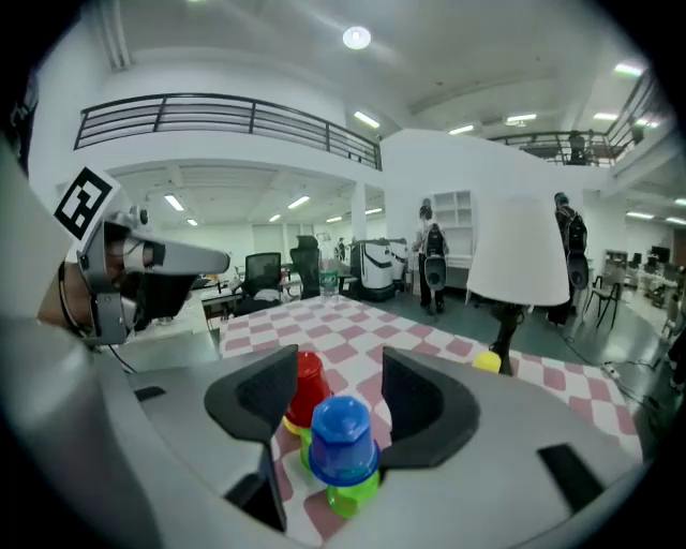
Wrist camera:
Q1. How much farther away does the surface at (214, 281) sit than the surface at (461, 316)?
(1) 4.04 metres
(2) 6.19 metres
(3) 9.48 metres
(4) 14.51 metres
A1. (1) 4.04 metres

Q2. The surface at (253, 233) or the surface at (328, 123), farther from camera?
(1) the surface at (253, 233)
(2) the surface at (328, 123)
A2. (1) the surface at (253, 233)

Q3. Give me the direct distance from the surface at (327, 269) to the surface at (328, 123).
(1) 3.73 metres
(2) 6.95 metres
A3. (1) 3.73 metres

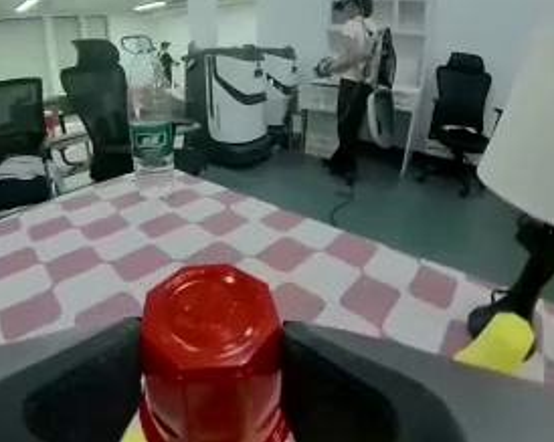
Q4. How much farther away does the surface at (79, 140) sit than the surface at (267, 243)?
(1) 0.71 metres
(2) 7.36 metres
(3) 1.54 metres
(4) 3.37 metres
A4. (3) 1.54 metres

Q5. The surface at (320, 366) or the surface at (7, 65), farther from camera?
(1) the surface at (320, 366)
(2) the surface at (7, 65)
A5. (2) the surface at (7, 65)

Q6. Give me the direct distance from the surface at (112, 63) to the surface at (79, 140).
(1) 1.92 metres
(2) 0.47 metres
(3) 0.95 metres
A6. (3) 0.95 metres

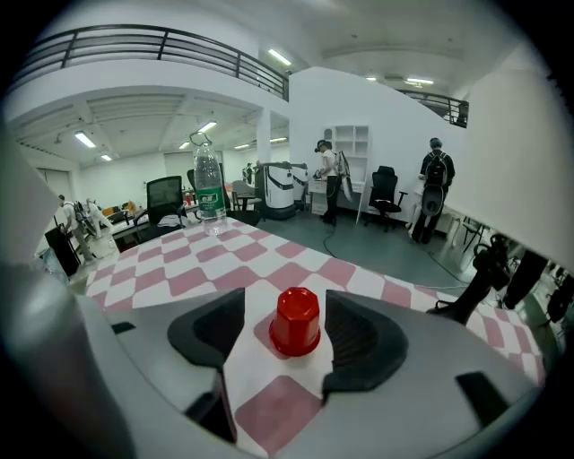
Q7. How much farther away does the surface at (265, 171) sit than the surface at (364, 253)?
(1) 0.75 metres
(2) 0.35 metres
A7. (1) 0.75 metres

Q8. The surface at (249, 255) or the surface at (162, 205), farther from camera?
(1) the surface at (249, 255)
(2) the surface at (162, 205)
A8. (2) the surface at (162, 205)

Q9. Give me the direct distance from the surface at (297, 269) to the surface at (162, 205).
(1) 1.02 metres
(2) 6.13 metres
(3) 3.37 metres
(4) 1.86 metres
A9. (4) 1.86 metres

